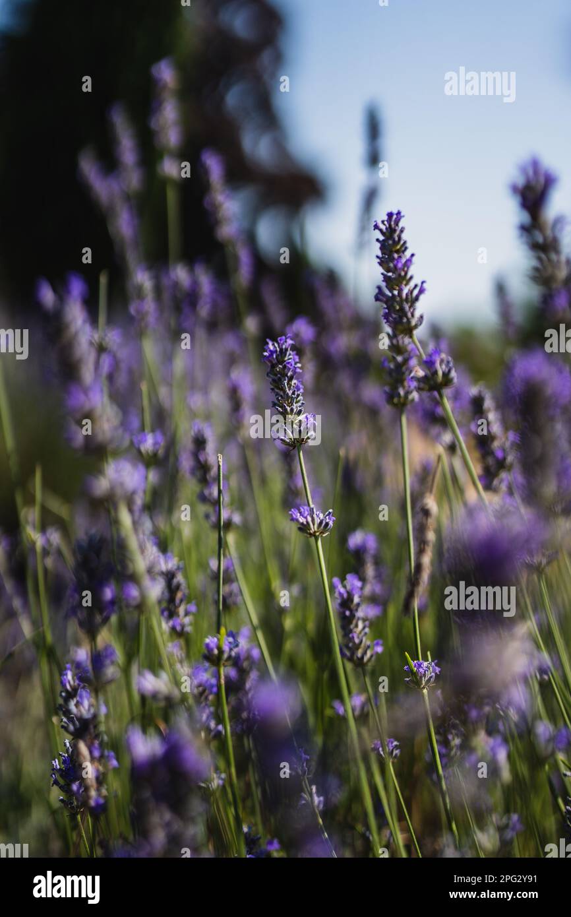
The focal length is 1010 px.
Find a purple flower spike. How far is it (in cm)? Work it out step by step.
Pixel: (397, 278)
Edge pixels: (389, 212), (405, 336)
Apparent size = sqrt((405 - 389)**2 + (336 - 212)**2) = 125 px
True size ~ 5.4 cm
Distance from the camera = focal length * true size / apparent size = 1010 * 5.4 / 125 = 43.6 cm
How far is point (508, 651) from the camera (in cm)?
41.2
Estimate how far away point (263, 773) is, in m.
0.492
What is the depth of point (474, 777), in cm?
49.2
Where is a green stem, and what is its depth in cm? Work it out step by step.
Pixel: (341, 674)
Edge pixels: (300, 446), (377, 853)
Apparent size = sqrt((377 - 300)**2 + (853 - 446)**2) = 414 px
True size ~ 16.5 cm
Distance from the camera = focal length * true size / apparent size = 1010 * 16.5 / 414 = 40.3 cm
